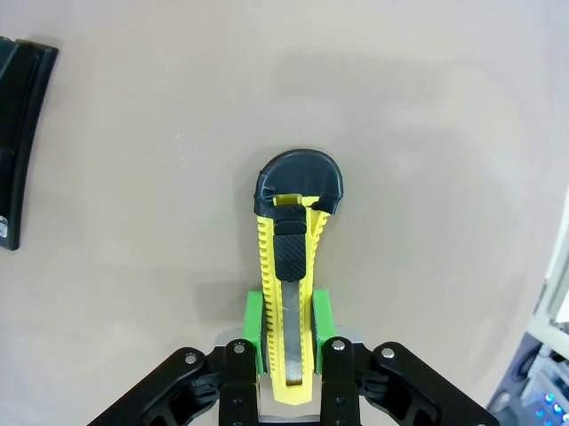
Give me the range from the camera to the yellow utility knife at (290,256).
[A] 5.1in [B] 3.0in [C] 8.7in
A
So how far away from us is the black stapler at (19,132) in this picture?
[A] 2.9in [B] 4.6in
B
Find the depth of the surface at (35,90).
[A] 8.0in [B] 4.5in [C] 2.6in
B
